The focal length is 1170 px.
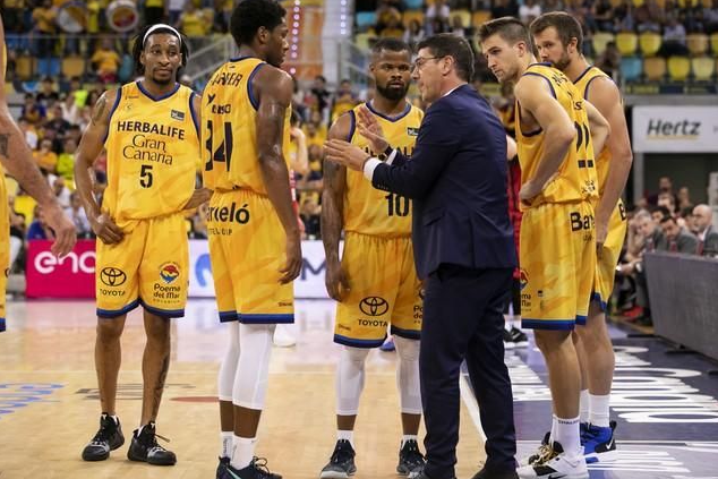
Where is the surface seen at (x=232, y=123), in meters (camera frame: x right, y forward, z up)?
(-0.59, 5.46, 0.54)

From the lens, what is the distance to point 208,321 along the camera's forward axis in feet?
46.8

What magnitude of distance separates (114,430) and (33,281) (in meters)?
12.6

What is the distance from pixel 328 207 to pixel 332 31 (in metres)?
19.3

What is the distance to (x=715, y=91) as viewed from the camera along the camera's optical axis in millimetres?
21365

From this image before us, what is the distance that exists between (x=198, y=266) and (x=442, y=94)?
12.8 meters

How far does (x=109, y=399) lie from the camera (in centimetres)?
647

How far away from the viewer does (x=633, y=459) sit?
20.4 feet

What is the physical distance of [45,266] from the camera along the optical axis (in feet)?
60.9

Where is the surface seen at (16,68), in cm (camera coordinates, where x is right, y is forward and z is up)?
(-659, 2260, 329)

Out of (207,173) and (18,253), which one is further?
(18,253)

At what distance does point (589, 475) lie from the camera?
585 centimetres

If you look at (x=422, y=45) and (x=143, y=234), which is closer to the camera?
(x=422, y=45)

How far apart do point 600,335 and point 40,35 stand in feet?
59.9

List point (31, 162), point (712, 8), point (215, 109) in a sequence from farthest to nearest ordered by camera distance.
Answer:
1. point (712, 8)
2. point (215, 109)
3. point (31, 162)

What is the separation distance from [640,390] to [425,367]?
13.2 ft

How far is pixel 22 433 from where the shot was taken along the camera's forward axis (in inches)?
272

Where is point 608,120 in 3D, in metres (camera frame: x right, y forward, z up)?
(1.37, 6.43, 0.65)

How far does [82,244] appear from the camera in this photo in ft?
60.4

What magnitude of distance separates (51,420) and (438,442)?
3.18 metres

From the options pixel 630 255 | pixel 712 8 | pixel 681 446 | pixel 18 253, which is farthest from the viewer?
pixel 712 8

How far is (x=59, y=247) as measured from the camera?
4483 mm

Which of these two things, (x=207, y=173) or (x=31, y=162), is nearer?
(x=31, y=162)
